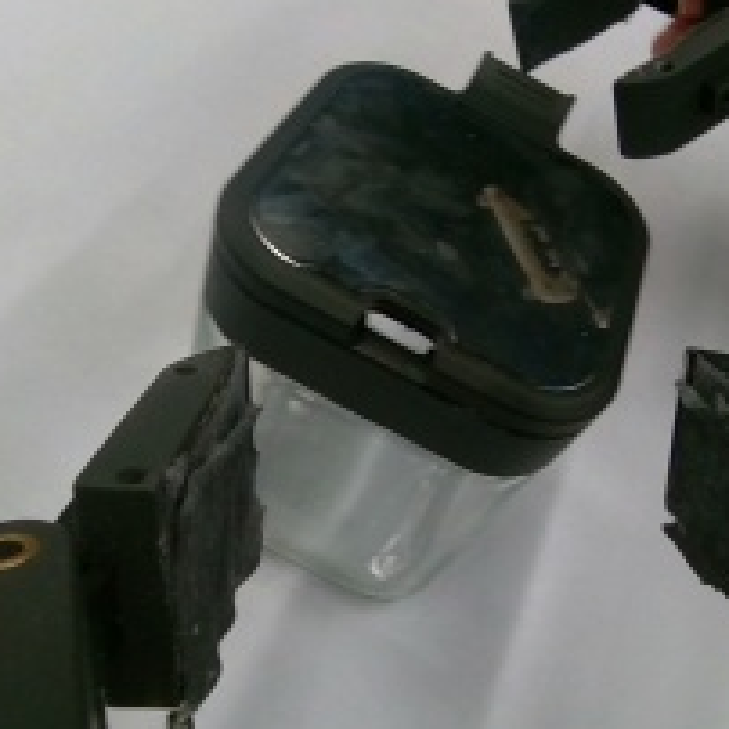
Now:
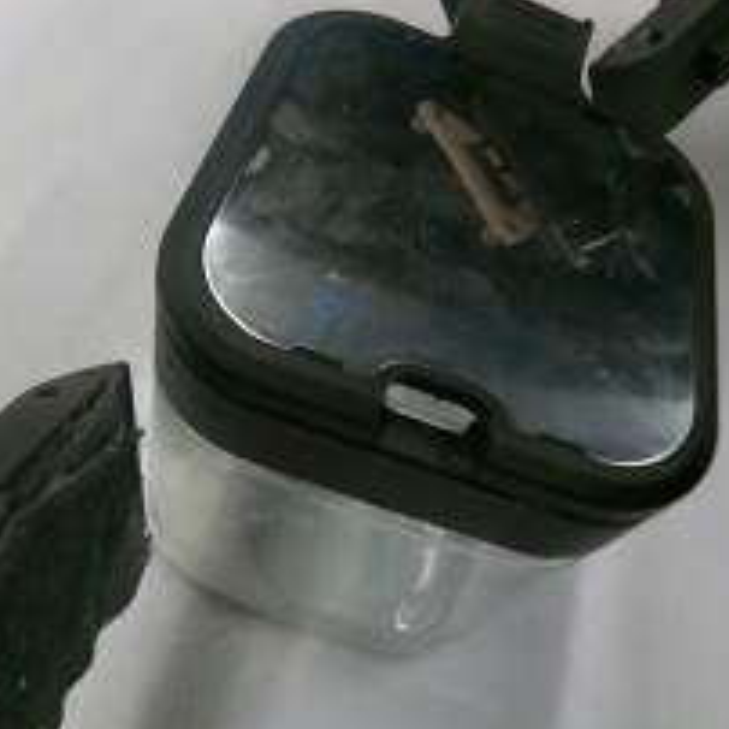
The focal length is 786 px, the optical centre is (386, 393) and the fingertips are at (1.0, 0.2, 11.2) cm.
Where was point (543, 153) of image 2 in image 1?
[518, 180]
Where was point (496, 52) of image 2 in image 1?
[494, 107]
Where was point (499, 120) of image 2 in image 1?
[487, 153]
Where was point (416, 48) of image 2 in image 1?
[432, 96]
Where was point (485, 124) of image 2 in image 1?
[476, 154]
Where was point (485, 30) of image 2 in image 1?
[489, 92]
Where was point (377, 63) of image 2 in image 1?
[400, 101]
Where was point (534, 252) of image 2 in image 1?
[496, 241]
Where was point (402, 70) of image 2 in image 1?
[418, 108]
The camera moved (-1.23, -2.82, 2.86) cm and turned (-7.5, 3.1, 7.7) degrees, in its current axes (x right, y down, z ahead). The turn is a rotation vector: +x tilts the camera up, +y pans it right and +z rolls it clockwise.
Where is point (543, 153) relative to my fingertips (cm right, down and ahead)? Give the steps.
In image 1: (518, 180)
Lens distortion: small
Without the rotation = (518, 180) rotated by (7.5, -3.1, -7.7) degrees = (442, 53)
Disparity in x = 442 − 543 = -101 px
Pixels from centre = 442 − 386 = 56 px
Depth = (focal length × move right − pixels from centre × move ahead) / disparity = (786 × (-1.23) − 56 × 2.86) / (-101) = (-966.78 − 160.16) / (-101) = -1126.94 / (-101) = 11.2 cm
Right of the camera = (x − centre x) × depth / focal length = (543 − 386) × 11.2 / 786 = 2.2 cm
Down from the camera = (y − centre y) × depth / focal length = (153 − 393) × 11.2 / 786 = -3.4 cm
From the fingertips = (right, down, depth) − fingertips = (2.2, -3.4, 11.2) − (1.0, 0.2, 11.2) = (1.2, -3.6, 0.0) cm
If I closed now, would that point be between the fingertips? no
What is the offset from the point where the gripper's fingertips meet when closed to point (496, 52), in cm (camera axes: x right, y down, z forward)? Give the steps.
In image 1: (494, 107)
Lens distortion: small
Without the rotation = (494, 107) rotated by (7.5, -3.1, -7.7) degrees = (408, -24)
Disparity in x = 408 − 496 = -88 px
Pixels from centre = 408 − 386 = 22 px
Depth = (focal length × move right − pixels from centre × move ahead) / disparity = (786 × (-1.23) − 22 × 2.86) / (-88) = (-966.78 − 62.92) / (-88) = -1029.7 / (-88) = 11.7 cm
Right of the camera = (x − centre x) × depth / focal length = (496 − 386) × 11.7 / 786 = 1.6 cm
Down from the camera = (y − centre y) × depth / focal length = (52 − 393) × 11.7 / 786 = -5.1 cm
From the fingertips = (right, down, depth) − fingertips = (1.6, -5.1, 11.7) − (1.0, 0.2, 11.2) = (0.6, -5.3, 0.5) cm
If I closed now, would that point be between the fingertips? no
